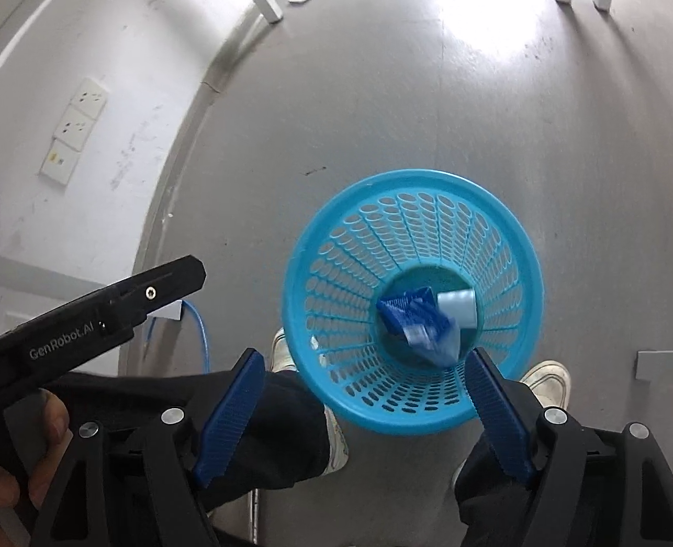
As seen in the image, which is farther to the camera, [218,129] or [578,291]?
[218,129]

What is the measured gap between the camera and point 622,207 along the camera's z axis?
1.417 ft

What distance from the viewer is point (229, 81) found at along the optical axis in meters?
0.909

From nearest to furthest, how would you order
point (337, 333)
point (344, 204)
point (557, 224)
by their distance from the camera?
point (344, 204), point (337, 333), point (557, 224)

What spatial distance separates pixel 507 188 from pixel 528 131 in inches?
6.15

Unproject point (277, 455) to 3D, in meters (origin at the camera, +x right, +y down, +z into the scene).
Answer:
(-0.079, 0.229, 0.356)

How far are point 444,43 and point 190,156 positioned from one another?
0.793 metres

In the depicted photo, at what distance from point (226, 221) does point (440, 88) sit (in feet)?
1.968

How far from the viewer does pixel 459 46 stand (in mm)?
638

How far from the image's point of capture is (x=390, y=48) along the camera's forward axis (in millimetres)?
709

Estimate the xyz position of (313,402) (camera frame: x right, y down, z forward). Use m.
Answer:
(-0.037, 0.197, 0.465)

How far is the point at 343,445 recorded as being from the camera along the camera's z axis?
0.522 meters

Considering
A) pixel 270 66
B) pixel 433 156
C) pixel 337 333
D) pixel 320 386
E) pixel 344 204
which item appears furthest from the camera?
pixel 270 66

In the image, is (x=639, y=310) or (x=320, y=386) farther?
(x=639, y=310)

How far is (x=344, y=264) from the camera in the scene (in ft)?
1.407

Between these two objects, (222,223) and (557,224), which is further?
(222,223)

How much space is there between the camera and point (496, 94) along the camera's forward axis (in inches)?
22.66

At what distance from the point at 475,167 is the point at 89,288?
78.7 centimetres

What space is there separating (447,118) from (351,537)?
897 mm

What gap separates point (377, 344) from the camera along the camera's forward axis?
21.11 inches

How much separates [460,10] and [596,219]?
2.403ft

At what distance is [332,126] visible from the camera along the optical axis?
704 mm

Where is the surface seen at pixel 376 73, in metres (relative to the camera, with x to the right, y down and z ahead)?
(0.091, -0.509, 0.702)
